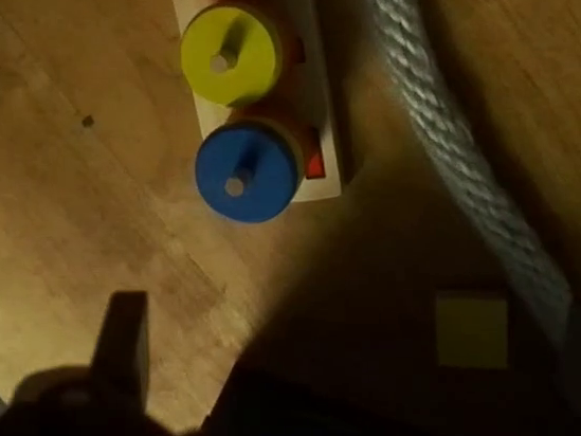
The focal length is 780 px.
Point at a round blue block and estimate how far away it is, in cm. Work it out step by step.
Location: (255, 167)
Edges: (217, 130), (275, 216)
Size in pixels = sqrt((275 - 217)^2 + (216 - 130)^2) = 104 px
True size ≈ 3.7 cm
Distance = focal length * true size / size in pixels = 780 * 3.7 / 104 = 27.8 cm
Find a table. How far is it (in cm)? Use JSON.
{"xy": [39, 44], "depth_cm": 33.5}
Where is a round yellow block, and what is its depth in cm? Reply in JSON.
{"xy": [237, 53], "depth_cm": 27.0}
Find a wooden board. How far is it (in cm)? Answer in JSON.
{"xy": [321, 189], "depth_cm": 31.2}
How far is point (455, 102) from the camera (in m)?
0.297
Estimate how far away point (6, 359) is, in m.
0.405
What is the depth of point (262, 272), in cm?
34.6
